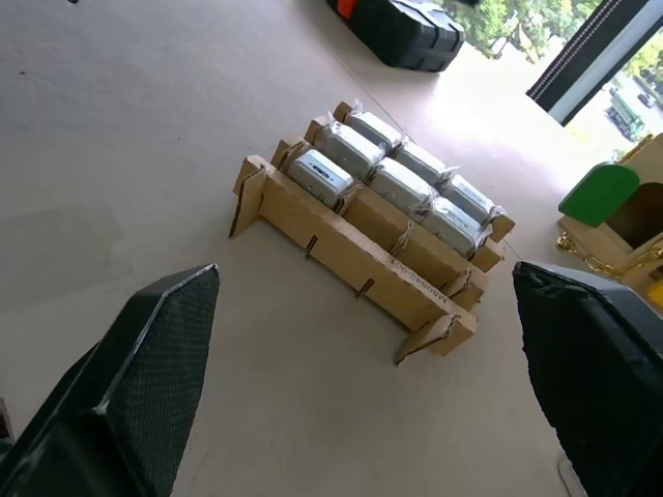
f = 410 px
Please report how much more distance separates the camera from pixel (420, 139) than from pixel (237, 79). (Unit: inches) Answer: approximately 2.6 inches
Please report how much more distance separates the camera from pixel (159, 127) than from pixel (353, 353). (Unit: inches) Answer: approximately 2.1 inches
Please report how much more distance separates the camera from the tray at (352, 249) than from pixel (147, 464). (Unit: inches) Answer: approximately 7.8 inches
Roughly how far is pixel (329, 53) from the tray at (352, 249) in the actual scene? (Unit: inches) Answer: approximately 13.2 inches
